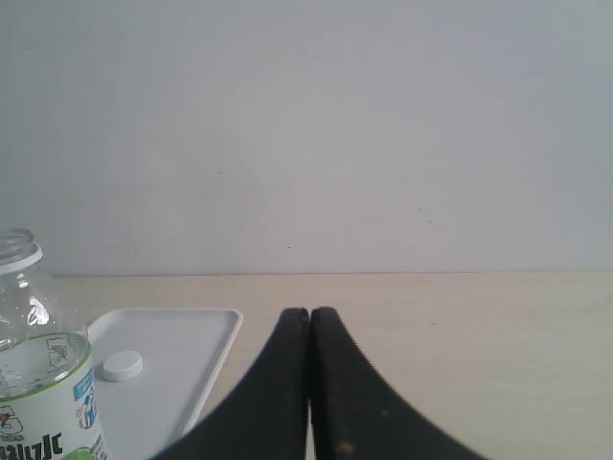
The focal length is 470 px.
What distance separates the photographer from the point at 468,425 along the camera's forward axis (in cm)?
42.7

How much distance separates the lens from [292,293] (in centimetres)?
68.0

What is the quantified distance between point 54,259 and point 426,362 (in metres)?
0.61

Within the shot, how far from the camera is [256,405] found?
0.233ft

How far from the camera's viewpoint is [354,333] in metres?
0.58

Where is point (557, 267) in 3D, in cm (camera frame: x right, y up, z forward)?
(37.5, -8.4, 70.7)

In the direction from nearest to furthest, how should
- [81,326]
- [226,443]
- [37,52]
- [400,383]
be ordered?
[226,443] → [81,326] → [400,383] → [37,52]

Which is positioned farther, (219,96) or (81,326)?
(219,96)

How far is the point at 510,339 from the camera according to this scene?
0.55m

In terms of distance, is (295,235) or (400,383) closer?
(400,383)

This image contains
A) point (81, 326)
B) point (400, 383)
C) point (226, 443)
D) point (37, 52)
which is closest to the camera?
point (226, 443)

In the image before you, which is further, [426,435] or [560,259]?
[560,259]

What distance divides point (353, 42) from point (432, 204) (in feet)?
0.83

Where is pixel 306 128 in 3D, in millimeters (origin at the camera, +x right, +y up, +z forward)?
(3, 115, 662)

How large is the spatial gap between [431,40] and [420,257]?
0.31 m

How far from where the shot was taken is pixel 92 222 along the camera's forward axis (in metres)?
0.75

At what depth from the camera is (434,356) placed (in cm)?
52.6

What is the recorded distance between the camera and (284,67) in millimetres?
633

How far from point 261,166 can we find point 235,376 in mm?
302

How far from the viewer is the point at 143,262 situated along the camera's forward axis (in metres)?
0.77

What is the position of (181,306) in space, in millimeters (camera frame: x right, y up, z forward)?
(-173, -133, 663)

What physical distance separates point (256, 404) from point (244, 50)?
0.61m

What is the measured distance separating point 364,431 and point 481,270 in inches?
27.78
